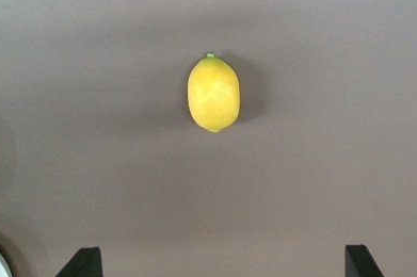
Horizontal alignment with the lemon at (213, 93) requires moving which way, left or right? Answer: left
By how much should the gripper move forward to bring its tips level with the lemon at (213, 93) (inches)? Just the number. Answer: 11.9
